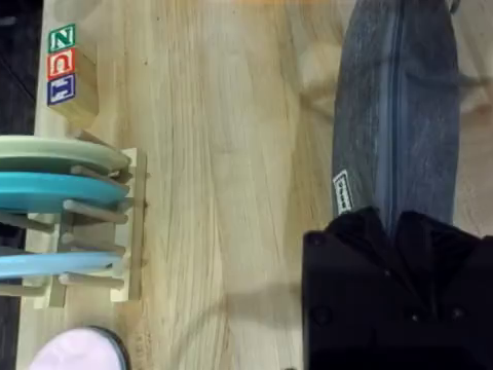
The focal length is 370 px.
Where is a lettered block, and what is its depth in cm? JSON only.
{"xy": [61, 61], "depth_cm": 35.0}
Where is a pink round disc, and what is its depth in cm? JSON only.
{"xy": [81, 349], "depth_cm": 27.6}
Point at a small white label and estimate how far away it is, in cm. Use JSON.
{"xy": [341, 180], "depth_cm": 24.3}
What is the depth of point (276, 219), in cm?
29.1
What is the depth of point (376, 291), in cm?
11.1
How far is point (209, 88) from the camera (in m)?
0.343
